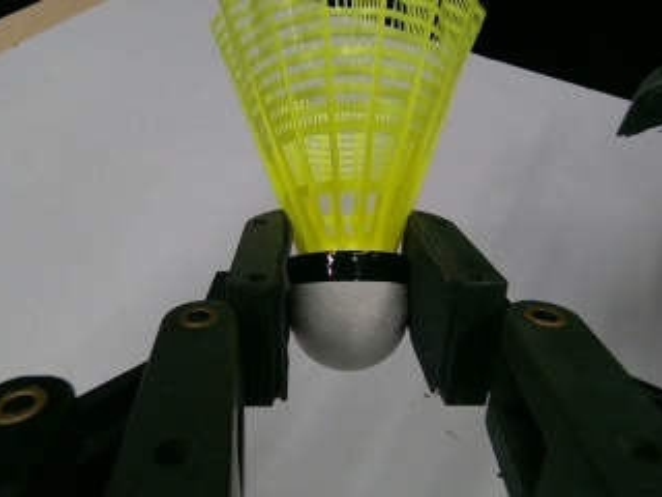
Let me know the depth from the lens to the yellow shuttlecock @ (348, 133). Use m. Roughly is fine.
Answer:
About 0.08 metres.
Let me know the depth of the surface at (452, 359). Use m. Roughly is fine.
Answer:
About 0.07 metres.
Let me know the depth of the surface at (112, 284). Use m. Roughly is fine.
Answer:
About 0.21 metres.
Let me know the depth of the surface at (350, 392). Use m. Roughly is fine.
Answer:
About 0.19 metres.
